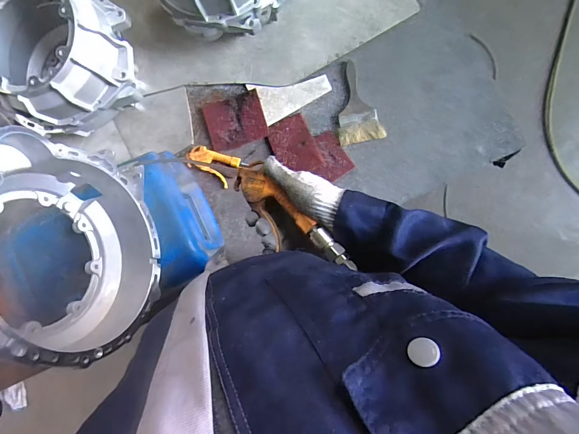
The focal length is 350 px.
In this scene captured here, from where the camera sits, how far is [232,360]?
197 millimetres

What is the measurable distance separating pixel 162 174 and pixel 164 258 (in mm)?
169

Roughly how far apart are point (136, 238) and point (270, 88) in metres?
0.511

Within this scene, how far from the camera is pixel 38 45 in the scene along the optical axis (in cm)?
87.2

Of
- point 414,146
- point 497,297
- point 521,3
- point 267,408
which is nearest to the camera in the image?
point 267,408

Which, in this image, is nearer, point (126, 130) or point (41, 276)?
point (41, 276)

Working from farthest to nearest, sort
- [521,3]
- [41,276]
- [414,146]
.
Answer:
[521,3] > [414,146] > [41,276]

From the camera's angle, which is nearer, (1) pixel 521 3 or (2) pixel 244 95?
(2) pixel 244 95

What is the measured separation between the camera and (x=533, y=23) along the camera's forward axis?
1445 mm

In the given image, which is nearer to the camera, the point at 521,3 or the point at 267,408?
the point at 267,408

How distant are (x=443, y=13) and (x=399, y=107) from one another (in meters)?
0.265

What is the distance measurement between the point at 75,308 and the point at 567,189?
1.586m

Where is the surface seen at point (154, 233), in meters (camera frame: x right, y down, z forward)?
(-0.265, 0.032, 0.663)

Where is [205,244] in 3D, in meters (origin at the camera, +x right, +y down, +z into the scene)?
(-0.179, 0.058, 0.722)

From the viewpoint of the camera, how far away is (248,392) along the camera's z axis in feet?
0.585

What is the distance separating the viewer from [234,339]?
20.9 cm

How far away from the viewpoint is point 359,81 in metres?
0.890

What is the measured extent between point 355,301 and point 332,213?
0.184 m

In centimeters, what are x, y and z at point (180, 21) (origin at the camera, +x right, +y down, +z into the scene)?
(-24.6, -43.8, 76.6)

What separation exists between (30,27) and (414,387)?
1129mm

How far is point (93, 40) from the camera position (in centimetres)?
69.9

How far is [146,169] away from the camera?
0.669m

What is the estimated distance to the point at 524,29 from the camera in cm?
146.7
